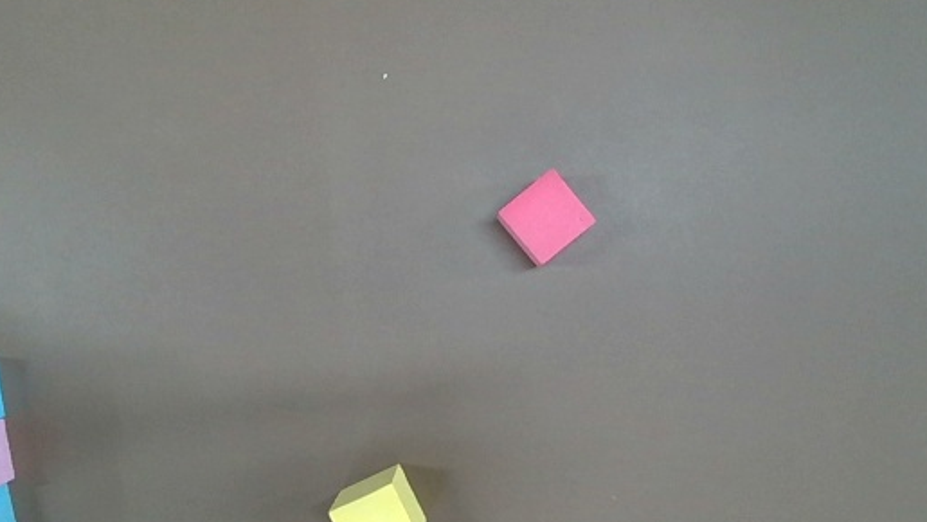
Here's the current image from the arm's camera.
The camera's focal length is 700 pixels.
Tell me if the red cube seen at (542,216) is wider than 1 inch. -> Yes
Distance of the red cube seen at (542,216) from the lens? Report lengths in inches. -> About 23.1 inches
Estimate how far from the lens the loose yellow cube seen at (378,517) is. Report lengths in inches. -> About 23.5 inches
